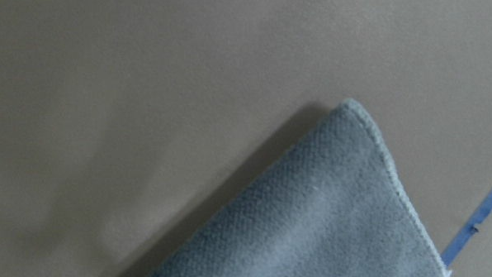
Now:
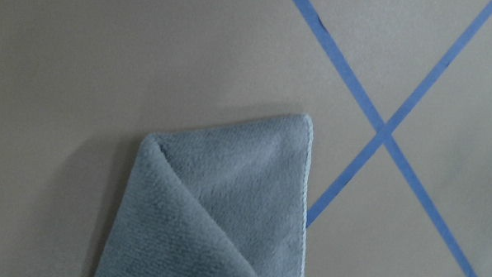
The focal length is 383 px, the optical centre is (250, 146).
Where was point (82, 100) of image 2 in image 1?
[205, 93]
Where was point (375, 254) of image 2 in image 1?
out of view
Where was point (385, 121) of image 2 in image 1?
out of view
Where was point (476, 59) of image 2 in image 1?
out of view
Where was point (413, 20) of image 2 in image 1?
out of view
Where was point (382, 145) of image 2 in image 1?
out of view
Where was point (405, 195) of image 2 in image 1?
out of view
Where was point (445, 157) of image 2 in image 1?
out of view
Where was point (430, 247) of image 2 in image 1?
out of view
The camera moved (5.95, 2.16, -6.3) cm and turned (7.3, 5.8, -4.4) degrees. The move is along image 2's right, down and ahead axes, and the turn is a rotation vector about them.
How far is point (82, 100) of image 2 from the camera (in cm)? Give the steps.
Match in image 1: (205, 93)
Lens distortion: small
Without the rotation = (205, 93) rotated by (-7.3, -5.8, 4.4) degrees = (168, 137)
Disparity in x = 168 - 82 = 86 px
Pixels from centre = 168 - 250 = -82 px
Depth = (focal length · move right - pixels from centre · move ahead) / disparity = (383 · 5.95 - (-82) · (-6.3)) / 86 = (2278.85 - 516.6) / 86 = 1762.25 / 86 = 20.5 cm
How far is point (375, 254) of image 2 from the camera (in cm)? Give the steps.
Match in image 1: out of view, so can't triangulate
Estimated depth ≈ 31.1 cm
